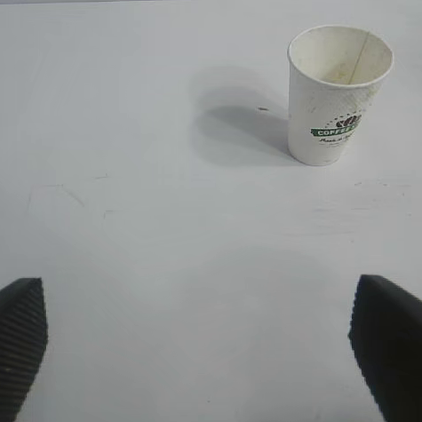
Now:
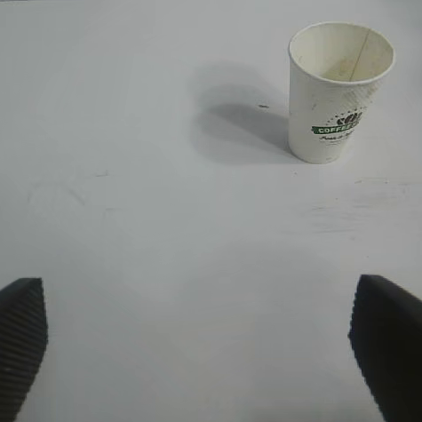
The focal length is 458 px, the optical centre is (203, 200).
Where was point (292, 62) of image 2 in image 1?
[292, 65]
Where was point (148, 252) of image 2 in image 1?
[148, 254]
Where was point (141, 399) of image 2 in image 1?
[140, 400]
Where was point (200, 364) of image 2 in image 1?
[199, 365]
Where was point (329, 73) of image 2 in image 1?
[328, 76]
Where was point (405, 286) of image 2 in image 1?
[404, 288]
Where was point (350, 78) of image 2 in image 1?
[349, 81]
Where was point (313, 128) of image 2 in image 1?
[312, 130]
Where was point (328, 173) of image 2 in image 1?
[327, 176]
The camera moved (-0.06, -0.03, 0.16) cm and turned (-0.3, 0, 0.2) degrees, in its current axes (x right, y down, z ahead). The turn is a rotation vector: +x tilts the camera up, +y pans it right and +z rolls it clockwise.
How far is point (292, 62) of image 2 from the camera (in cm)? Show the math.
Match in image 1: (292, 65)
Lens distortion: small
Without the rotation = (292, 65) rotated by (0.3, 0, -0.2) degrees = (292, 62)
Parallax in x = 292 - 292 = 0 px, too small to triangulate
Estimated depth ≈ 39.0 cm
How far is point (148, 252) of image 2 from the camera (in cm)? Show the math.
Match in image 1: (148, 254)
Lens distortion: small
Without the rotation = (148, 254) rotated by (0.3, 0, -0.2) degrees = (148, 252)
Parallax in x = 148 - 148 = 0 px, too small to triangulate
Estimated depth ≈ 41.0 cm
